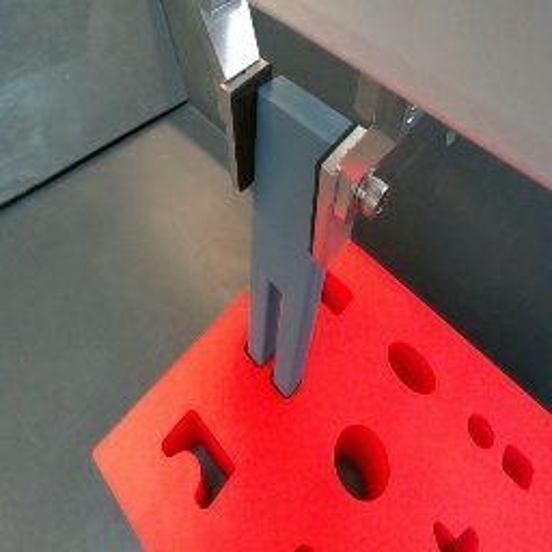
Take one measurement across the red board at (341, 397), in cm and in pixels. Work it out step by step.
True size ≈ 27.0 cm
Opposite edges: (143, 397), (529, 397)
Apparent size = 529 - 143 = 386 px
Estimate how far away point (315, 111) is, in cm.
12.7
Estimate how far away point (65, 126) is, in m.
0.38
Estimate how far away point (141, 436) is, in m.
0.20
